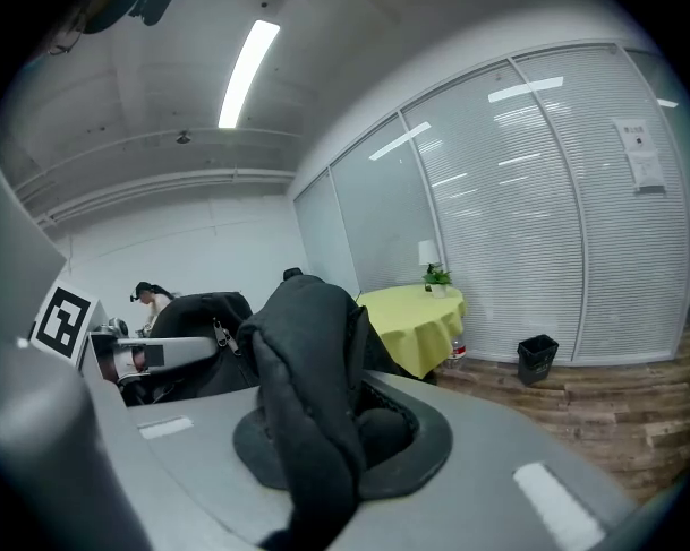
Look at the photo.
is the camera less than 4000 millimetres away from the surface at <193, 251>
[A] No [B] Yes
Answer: B
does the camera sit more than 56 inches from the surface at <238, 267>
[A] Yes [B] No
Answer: A
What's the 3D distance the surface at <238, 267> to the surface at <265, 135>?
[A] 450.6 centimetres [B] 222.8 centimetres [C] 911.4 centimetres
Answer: B
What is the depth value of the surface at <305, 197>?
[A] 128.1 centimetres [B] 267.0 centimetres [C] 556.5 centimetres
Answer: B
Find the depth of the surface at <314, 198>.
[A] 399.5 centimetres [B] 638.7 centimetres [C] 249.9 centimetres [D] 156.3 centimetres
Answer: C
